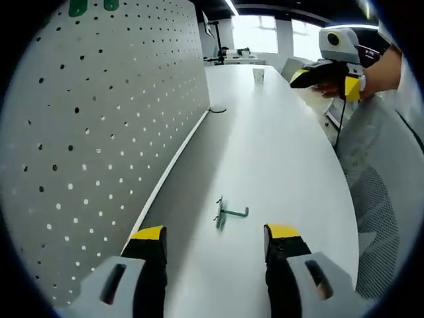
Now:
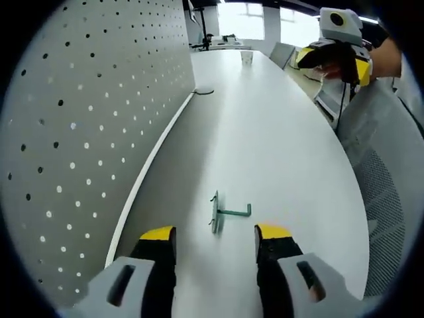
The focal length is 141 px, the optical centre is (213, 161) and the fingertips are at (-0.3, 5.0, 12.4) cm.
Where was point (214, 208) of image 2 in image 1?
[218, 208]
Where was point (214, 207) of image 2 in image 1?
[219, 207]
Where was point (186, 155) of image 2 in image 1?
[199, 167]
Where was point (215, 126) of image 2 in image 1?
[226, 142]
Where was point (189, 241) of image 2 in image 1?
[197, 238]
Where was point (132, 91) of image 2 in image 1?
[142, 103]
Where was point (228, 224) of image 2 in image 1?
[229, 223]
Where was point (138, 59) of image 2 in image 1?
[149, 74]
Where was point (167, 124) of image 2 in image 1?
[183, 140]
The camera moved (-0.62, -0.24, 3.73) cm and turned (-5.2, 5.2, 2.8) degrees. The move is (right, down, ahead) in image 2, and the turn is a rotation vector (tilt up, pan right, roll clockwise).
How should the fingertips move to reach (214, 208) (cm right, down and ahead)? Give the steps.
Same point in image 1: (218, 208)
Lens distortion: too large to triangulate
Depth ~ 13.5 cm
Right of the camera = (x - centre x) * depth / focal length = (214 - 213) * 13.5 / 141 = 0.1 cm
Down from the camera = (y - centre y) * depth / focal length = (208 - 161) * 13.5 / 141 = 4.5 cm
From the fingertips = (right, down, depth) - fingertips = (0.1, 4.5, 13.5) - (-0.3, 5.0, 12.4) = (0.4, -0.5, 1.1) cm
Would the fingertips close on that exact spot? maybe
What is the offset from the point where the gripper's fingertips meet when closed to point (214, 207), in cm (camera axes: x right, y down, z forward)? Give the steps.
Same point in image 1: (219, 207)
Lens distortion: too large to triangulate
Depth ~ 13.6 cm
Right of the camera = (x - centre x) * depth / focal length = (214 - 213) * 13.6 / 141 = 0.1 cm
Down from the camera = (y - centre y) * depth / focal length = (207 - 161) * 13.6 / 141 = 4.4 cm
From the fingertips = (right, down, depth) - fingertips = (0.1, 4.4, 13.6) - (-0.3, 5.0, 12.4) = (0.4, -0.6, 1.2) cm
Would the fingertips close on that exact spot? maybe
